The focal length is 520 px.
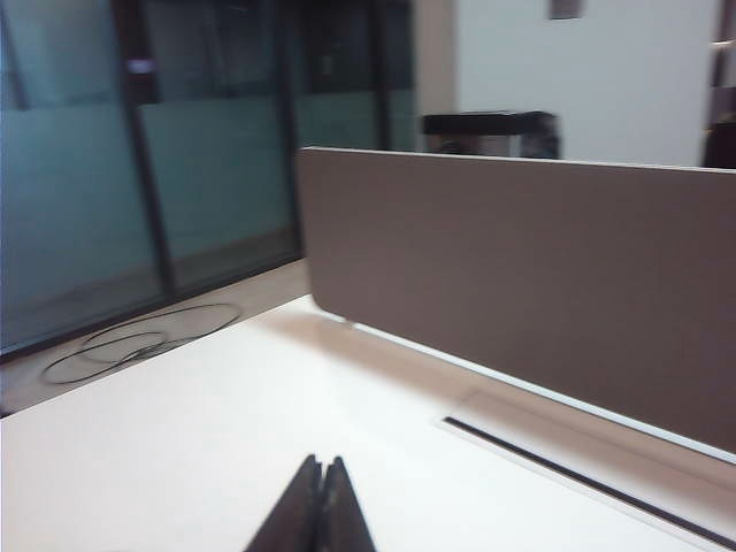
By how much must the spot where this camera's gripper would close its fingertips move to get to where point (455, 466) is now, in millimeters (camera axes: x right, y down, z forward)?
(109, 198, 546)

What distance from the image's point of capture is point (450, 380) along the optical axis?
82.7 cm

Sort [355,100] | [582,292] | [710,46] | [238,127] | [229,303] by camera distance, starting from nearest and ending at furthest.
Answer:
[582,292] → [710,46] → [229,303] → [238,127] → [355,100]

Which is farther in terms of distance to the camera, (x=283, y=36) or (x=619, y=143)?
(x=283, y=36)

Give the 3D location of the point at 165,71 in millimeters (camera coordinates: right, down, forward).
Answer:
(-1155, -1117, 2899)

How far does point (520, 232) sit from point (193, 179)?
2.778 m

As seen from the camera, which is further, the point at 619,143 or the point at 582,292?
the point at 619,143

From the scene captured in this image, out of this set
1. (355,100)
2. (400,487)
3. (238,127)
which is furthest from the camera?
(355,100)

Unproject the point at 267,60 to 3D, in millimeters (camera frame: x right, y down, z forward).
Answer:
(-682, -1362, 3341)

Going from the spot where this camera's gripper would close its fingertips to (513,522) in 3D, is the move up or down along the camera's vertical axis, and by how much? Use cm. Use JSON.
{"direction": "down", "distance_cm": 22.6}

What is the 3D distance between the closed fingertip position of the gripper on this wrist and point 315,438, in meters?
0.640

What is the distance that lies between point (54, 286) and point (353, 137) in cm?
223.9

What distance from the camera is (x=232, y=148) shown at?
10.729ft

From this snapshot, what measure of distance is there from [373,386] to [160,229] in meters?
2.553

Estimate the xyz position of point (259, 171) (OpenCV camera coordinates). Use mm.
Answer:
(-756, -672, 3433)

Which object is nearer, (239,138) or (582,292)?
(582,292)

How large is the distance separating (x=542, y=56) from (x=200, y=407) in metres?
1.843

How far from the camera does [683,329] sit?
2.011 ft

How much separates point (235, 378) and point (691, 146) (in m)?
2.095

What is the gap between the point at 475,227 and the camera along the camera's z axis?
29.40 inches

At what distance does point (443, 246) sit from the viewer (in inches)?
31.36

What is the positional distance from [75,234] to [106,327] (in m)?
0.504

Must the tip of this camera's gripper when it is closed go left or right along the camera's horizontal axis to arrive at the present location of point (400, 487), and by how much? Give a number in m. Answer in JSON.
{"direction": "right", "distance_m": 0.039}

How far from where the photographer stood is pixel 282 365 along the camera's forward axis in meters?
0.898

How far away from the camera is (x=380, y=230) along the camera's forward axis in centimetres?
87.0

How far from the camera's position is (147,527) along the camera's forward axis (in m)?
0.575

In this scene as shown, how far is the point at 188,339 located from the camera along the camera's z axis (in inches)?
101.17
